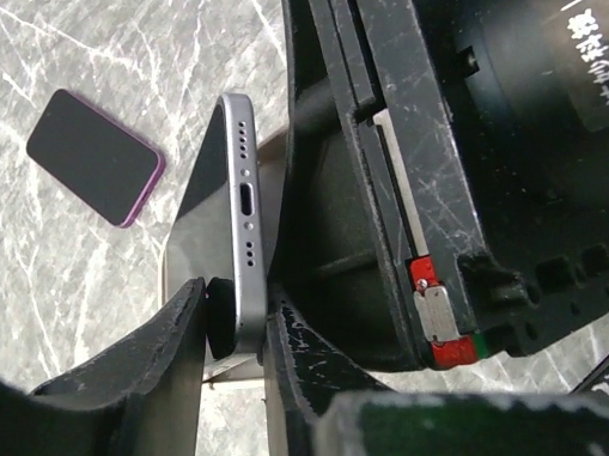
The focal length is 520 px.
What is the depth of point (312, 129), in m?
0.124
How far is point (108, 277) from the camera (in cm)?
42.4
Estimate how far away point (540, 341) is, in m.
0.092
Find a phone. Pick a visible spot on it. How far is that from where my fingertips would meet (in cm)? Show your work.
Where the fingertips would meet: at (237, 292), depth ≈ 14.9 cm
Phone: at (99, 159), depth ≈ 43.8 cm
Ahead = object depth - fingertip depth = 43.8 - 14.9 = 28.9 cm
Right of the fingertips ≈ -12.8 cm
Down from the fingertips ≈ -7.9 cm
Straight-line distance = √(ahead² + right² + down²) = √(28.9² + (-12.8)² + (-7.9)²) = 32.6 cm
